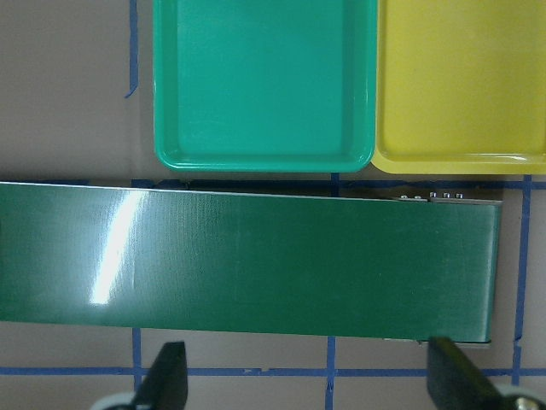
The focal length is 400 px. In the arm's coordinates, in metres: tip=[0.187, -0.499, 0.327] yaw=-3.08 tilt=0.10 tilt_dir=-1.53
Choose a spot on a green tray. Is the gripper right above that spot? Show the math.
Green tray: pixel (266, 81)
Where the gripper would land: (286, 257)
Gap right in the image: about -0.019 m
Gap up in the image: about 0.202 m
Image right, in the arm's axes = (cos(yaw), sin(yaw)) = (cos(-3.08), sin(-3.08)) = (-0.998, -0.062)
Image up, in the arm's axes = (-sin(yaw), cos(yaw)) = (0.062, -0.998)
Move = gap right * image right + gap up * image up = -0.019 * (-0.998, -0.062) + 0.202 * (0.062, -0.998) = (0.031, -0.200) m
New position = tip + move = (0.187, -0.499) + (0.031, -0.200) = (0.218, -0.699) m
Distance to move = sqrt(0.031^2 + (-0.200)^2) = 0.202 m
Lined up (within 0.02 m)? 0.202 >= 0.02, so no
